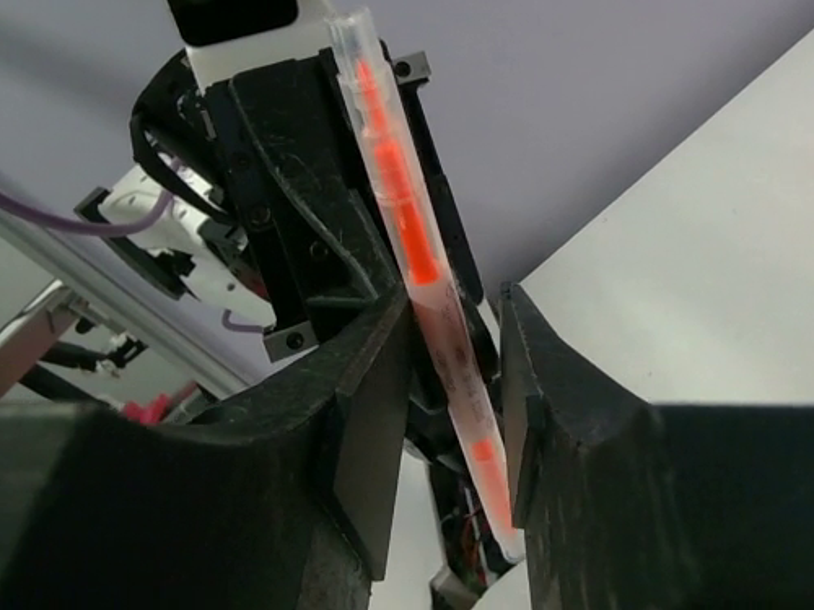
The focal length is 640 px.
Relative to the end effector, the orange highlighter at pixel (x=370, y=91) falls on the left.
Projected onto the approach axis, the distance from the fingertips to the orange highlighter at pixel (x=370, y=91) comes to 5 millimetres.
